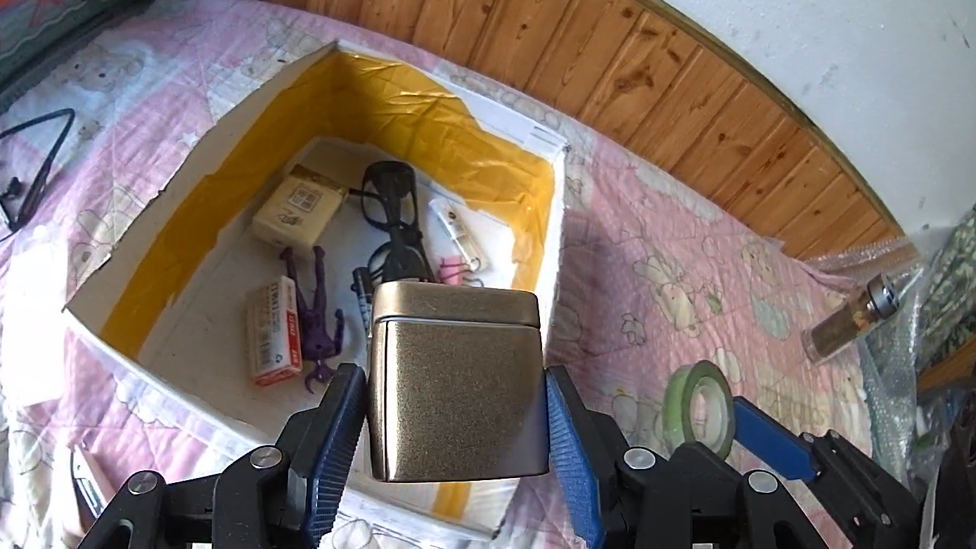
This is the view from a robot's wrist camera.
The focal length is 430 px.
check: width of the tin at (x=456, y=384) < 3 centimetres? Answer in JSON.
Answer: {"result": false}
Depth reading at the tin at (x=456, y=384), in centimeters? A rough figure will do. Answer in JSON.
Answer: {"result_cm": 11}
